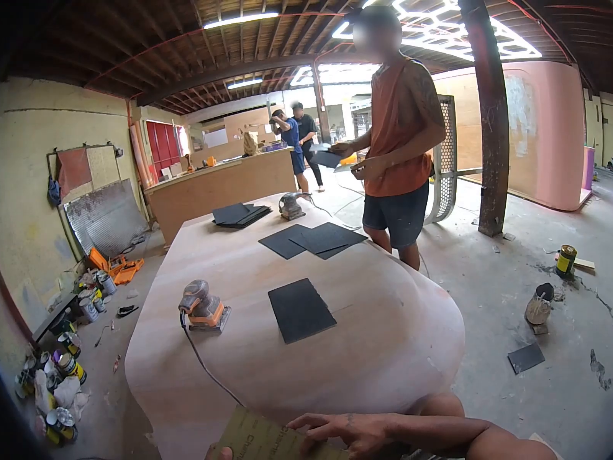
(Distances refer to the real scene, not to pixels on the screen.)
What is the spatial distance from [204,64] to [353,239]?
227.12 inches

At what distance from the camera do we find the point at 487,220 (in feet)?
5.26

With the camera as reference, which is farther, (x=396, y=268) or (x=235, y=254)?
(x=235, y=254)

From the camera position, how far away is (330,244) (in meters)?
0.93

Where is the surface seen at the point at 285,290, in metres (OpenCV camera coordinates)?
(-0.065, 0.183, 0.696)

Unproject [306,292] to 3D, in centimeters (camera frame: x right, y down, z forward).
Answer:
(-0.2, 18.0, 67.1)

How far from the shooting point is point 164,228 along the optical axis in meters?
2.46

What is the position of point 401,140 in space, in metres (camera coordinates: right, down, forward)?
(0.359, -0.348, 0.808)

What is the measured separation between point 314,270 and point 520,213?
262.1 cm

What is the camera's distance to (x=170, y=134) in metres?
6.86

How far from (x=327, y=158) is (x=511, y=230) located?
1.94 metres

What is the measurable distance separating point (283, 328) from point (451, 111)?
1967 mm

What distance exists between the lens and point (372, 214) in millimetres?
1150

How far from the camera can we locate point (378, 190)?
0.98m

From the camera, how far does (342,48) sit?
4341 millimetres

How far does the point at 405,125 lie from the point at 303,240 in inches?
24.64

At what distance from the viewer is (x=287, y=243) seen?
1.00m

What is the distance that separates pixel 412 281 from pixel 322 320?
342 millimetres

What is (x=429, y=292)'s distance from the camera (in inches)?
29.36
